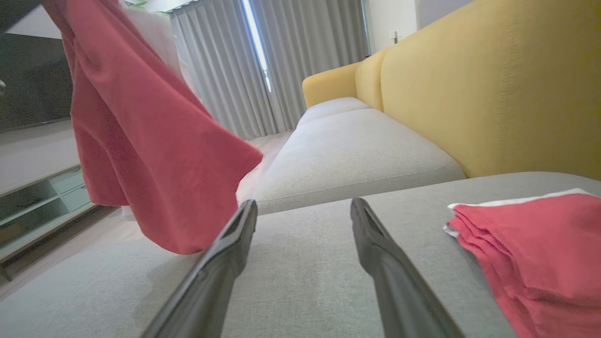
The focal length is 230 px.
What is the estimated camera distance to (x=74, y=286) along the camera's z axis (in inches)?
14.35

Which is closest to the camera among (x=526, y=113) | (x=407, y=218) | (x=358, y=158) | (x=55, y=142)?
(x=407, y=218)

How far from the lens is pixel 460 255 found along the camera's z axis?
0.23 m

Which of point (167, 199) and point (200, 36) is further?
point (200, 36)

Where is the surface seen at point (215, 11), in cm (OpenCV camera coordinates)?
(-116.9, -240.9, 310.7)

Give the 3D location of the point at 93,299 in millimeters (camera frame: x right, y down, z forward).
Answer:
(-296, 159, 318)

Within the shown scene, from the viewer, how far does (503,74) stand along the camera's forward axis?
1.370 ft

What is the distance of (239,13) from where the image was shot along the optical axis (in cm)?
308.7

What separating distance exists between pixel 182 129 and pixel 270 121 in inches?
139.30

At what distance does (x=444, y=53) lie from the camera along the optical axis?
0.59 metres

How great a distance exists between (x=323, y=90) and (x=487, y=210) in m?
2.60

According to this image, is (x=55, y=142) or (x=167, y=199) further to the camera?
(x=55, y=142)

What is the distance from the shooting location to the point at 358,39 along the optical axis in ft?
10.04

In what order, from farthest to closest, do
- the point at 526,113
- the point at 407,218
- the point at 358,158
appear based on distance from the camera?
1. the point at 358,158
2. the point at 526,113
3. the point at 407,218

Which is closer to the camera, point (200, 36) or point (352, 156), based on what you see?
point (352, 156)

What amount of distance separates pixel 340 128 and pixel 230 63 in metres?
3.05

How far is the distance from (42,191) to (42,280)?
5.986 feet

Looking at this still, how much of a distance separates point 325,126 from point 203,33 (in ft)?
10.45

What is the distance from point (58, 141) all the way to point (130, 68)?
2636 mm

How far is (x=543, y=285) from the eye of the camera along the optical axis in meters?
0.15

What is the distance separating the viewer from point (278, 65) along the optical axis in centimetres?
329.0

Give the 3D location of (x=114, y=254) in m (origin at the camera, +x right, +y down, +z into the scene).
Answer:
(-0.361, 0.130, 0.440)

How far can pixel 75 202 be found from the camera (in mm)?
1715
